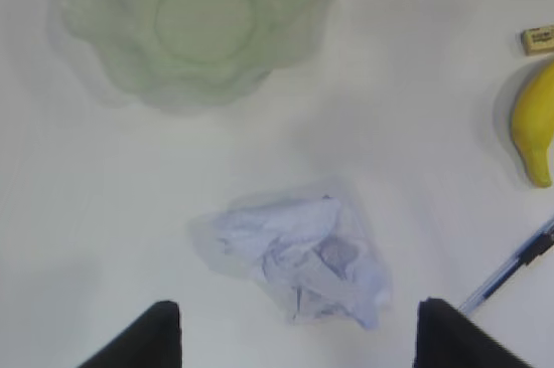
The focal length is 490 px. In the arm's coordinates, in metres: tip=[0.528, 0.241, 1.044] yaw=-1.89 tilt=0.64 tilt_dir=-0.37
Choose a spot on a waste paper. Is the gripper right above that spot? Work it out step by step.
Waste paper: pixel (299, 262)
Spot straight below the gripper: (278, 338)
Offset right in the picture ≈ 0.012 m
Offset up in the picture ≈ 0.049 m
Picture right, in the arm's axes = (cos(yaw), sin(yaw)) = (cos(-1.89), sin(-1.89)) = (-0.314, -0.949)
Picture up, in the arm's axes = (-sin(yaw), cos(yaw)) = (0.949, -0.314)
Move = offset right · picture right + offset up · picture up = 0.012 · (-0.314, -0.949) + 0.049 · (0.949, -0.314) = (0.043, -0.027) m
Goal = tip + move = (0.528, 0.241) + (0.043, -0.027) = (0.571, 0.214) m
Distance to move = √(0.043² + (-0.027)²) = 0.051 m
Lined up (within 0.02 m)? 0.051 ≥ 0.02, so no
